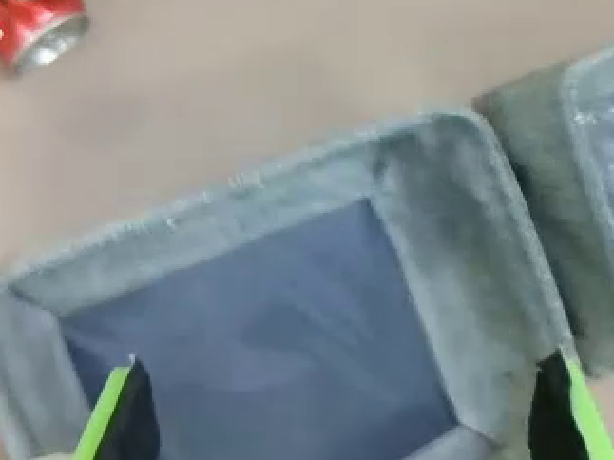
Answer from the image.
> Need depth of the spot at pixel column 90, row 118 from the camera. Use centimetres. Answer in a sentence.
The scene depth at the spot at pixel column 90, row 118 is 37.0cm.
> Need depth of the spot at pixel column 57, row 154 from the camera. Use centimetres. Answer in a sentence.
The scene depth at the spot at pixel column 57, row 154 is 36.1cm.
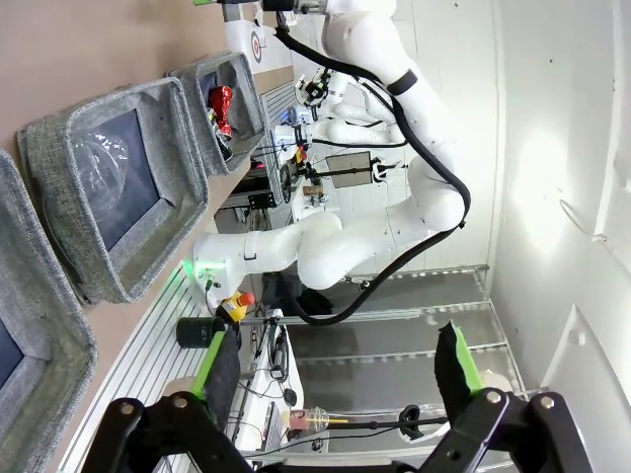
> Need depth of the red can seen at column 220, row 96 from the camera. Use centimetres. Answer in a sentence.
The scene depth at the red can seen at column 220, row 96 is 76.6cm.
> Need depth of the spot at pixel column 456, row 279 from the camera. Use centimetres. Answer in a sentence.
The scene depth at the spot at pixel column 456, row 279 is 436.0cm.
